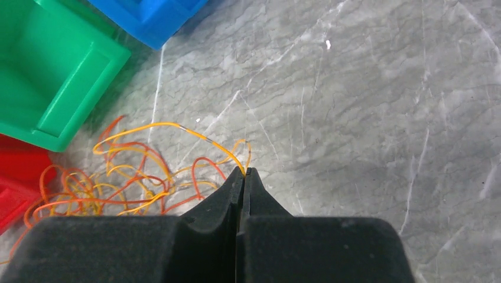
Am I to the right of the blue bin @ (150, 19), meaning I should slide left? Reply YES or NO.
YES
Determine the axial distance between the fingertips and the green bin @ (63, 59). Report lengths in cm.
around 16.6 centimetres
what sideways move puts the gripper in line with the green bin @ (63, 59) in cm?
left by 20.7 centimetres
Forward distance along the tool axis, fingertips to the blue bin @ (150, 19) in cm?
around 11.1 centimetres
